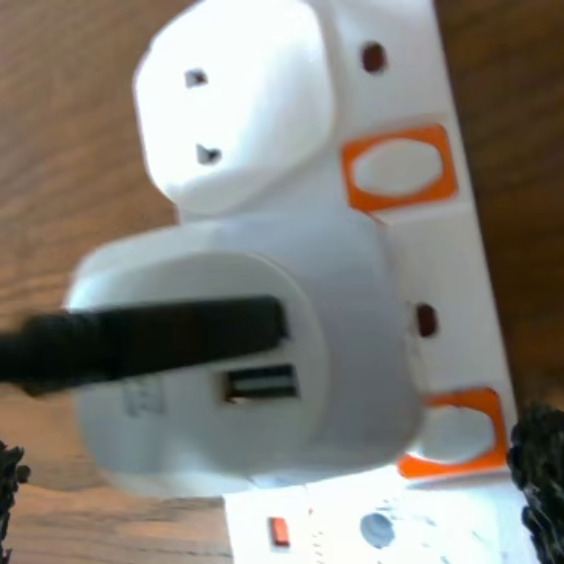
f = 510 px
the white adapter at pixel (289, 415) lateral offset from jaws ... 8 mm right
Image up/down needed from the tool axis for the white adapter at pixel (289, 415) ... Up
